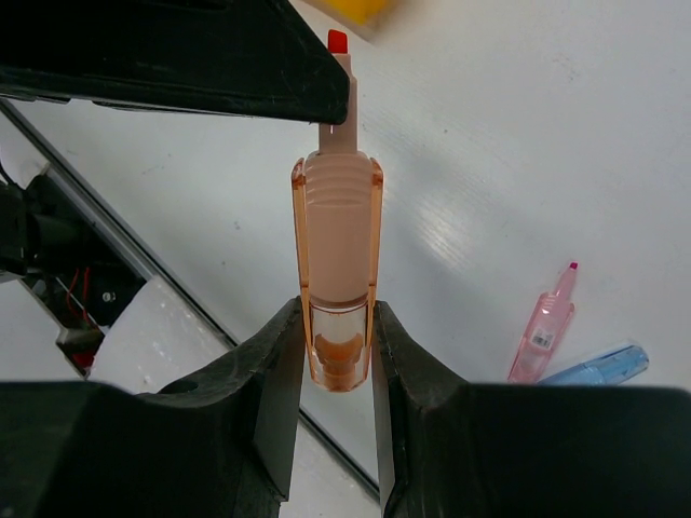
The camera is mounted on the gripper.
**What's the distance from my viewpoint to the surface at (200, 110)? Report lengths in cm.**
9.9 cm.

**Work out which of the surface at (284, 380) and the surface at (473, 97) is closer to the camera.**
The surface at (284, 380).

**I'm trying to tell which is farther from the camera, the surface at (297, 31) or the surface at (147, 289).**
The surface at (147, 289).

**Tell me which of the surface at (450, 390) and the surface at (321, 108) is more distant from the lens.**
The surface at (321, 108).

